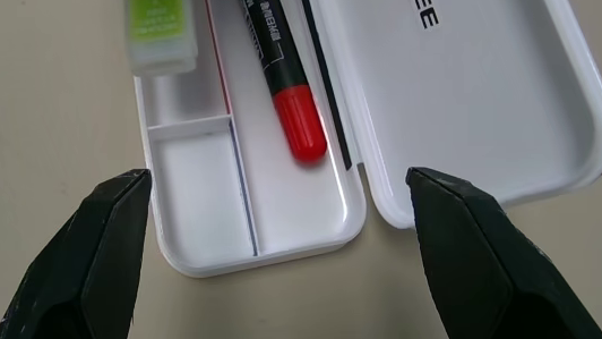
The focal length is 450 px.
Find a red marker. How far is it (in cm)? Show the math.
Pixel: (266, 18)
Edge pixels: (256, 48), (292, 36)
Span in the image = sqrt((292 - 256)^2 + (48 - 36)^2) = 38 px
Physical span: about 1.7 cm
Distance = focal length * physical span / span in the image = 450 * 1.7 / 38 = 20.1 cm
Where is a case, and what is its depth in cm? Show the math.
Pixel: (445, 52)
Edge pixels: (138, 96), (569, 7)
Span in the image = sqrt((569 - 138)^2 + (96 - 7)^2) = 440 px
Physical span: about 15.7 cm
Distance = focal length * physical span / span in the image = 450 * 15.7 / 440 = 16.1 cm
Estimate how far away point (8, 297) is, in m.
0.173
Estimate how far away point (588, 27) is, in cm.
23.4
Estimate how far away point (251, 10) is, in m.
0.205
